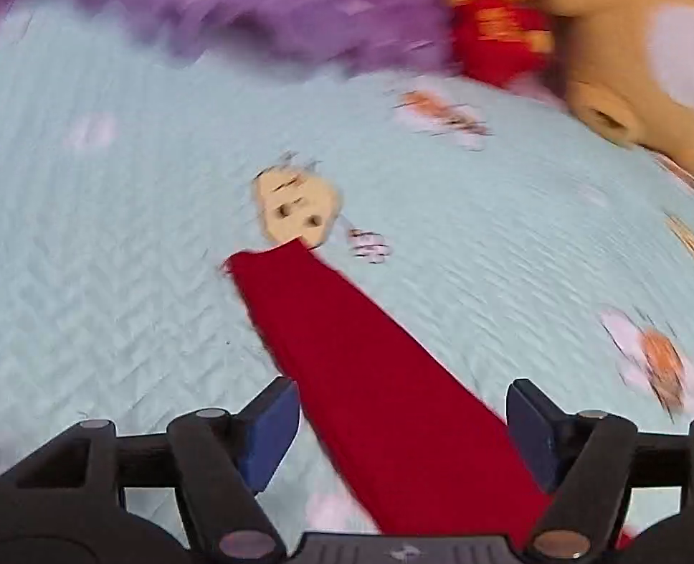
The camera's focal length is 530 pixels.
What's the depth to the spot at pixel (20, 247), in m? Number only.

0.299

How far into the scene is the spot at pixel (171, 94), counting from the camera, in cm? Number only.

46.8

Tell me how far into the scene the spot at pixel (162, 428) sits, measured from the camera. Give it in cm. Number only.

25.5

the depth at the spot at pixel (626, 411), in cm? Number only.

36.8

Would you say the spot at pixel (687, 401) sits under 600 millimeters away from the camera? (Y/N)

Y

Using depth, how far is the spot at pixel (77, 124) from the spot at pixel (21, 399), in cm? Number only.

25.6

